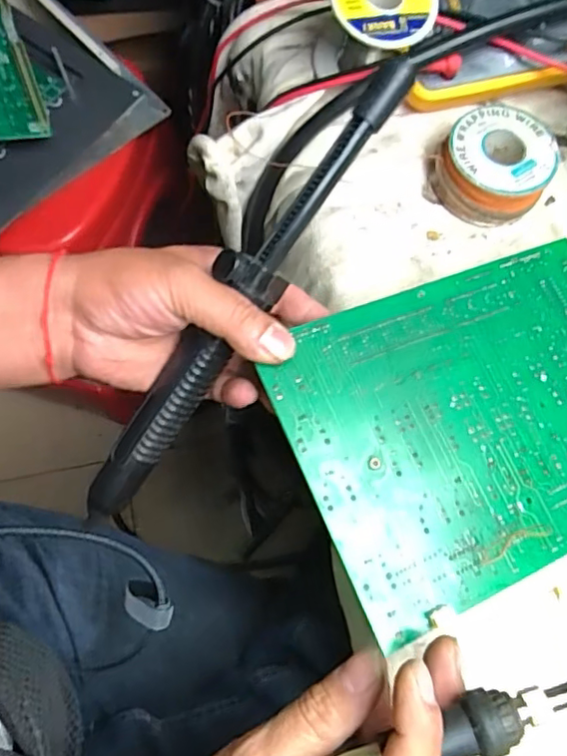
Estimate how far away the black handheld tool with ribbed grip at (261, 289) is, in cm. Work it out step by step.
Endpoints: (409, 58), (88, 500)
Actual size ≈ 29.0 cm
Size in pixels = √((409 − 88)² + (500 − 58)²) = 546 px
Focal length ≈ 590 px
Distance = focal length × actual size / size in pixels = 590 × 29.0 / 546 = 31.3 cm
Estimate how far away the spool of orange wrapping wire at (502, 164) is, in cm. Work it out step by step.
Endpoints: (530, 114), (457, 217)
Actual size ≈ 8.2 cm
Size in pixels = √((530 − 457)² + (217 − 114)²) = 126 px
Distance = focal length × actual size / size in pixels = 590 × 8.2 / 126 = 38.4 cm
